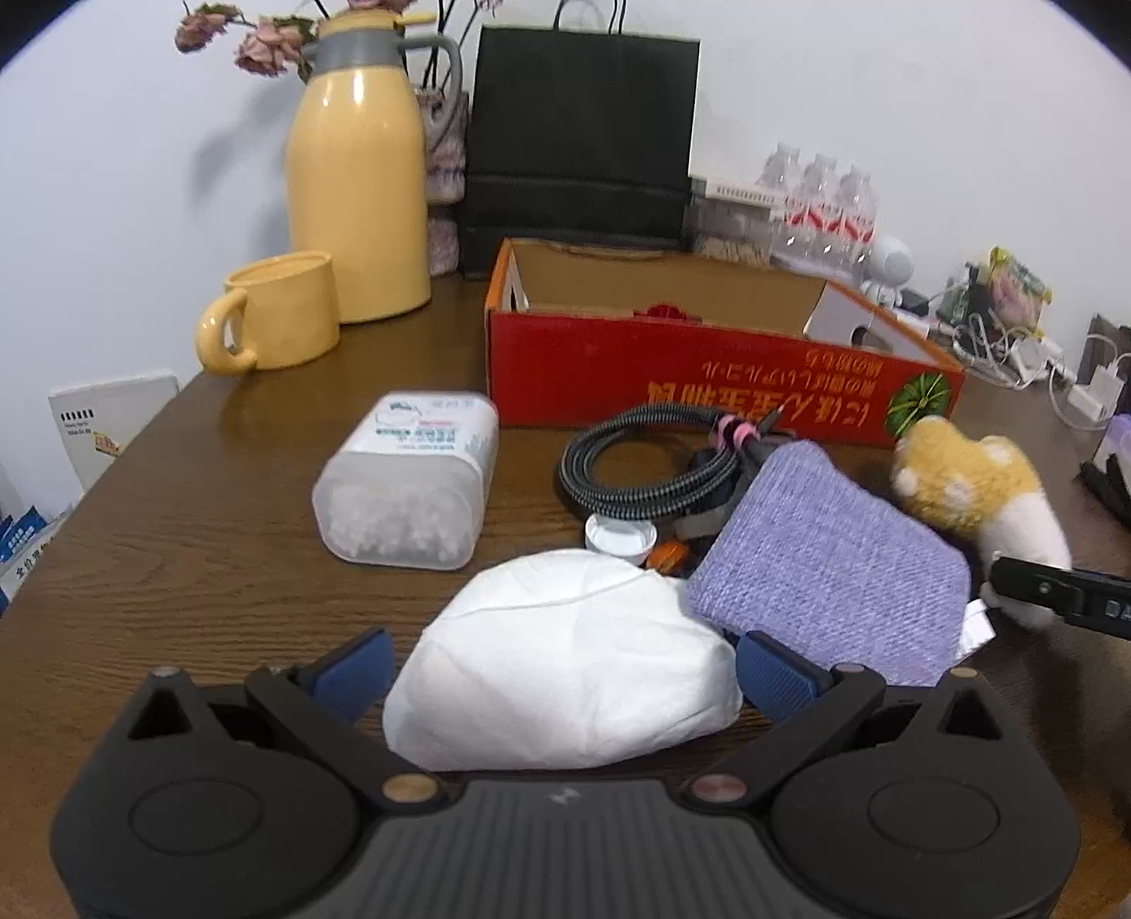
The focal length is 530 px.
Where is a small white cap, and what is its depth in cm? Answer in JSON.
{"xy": [630, 541], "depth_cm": 21.6}
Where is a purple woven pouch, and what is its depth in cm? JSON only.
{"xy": [814, 563], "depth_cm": 16.3}
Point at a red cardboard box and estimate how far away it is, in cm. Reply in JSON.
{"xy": [760, 339], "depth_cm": 26.4}
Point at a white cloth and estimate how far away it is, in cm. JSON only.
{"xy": [571, 659], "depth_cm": 15.8}
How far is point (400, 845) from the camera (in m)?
0.048
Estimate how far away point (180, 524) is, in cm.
21.7
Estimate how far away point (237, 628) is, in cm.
17.5
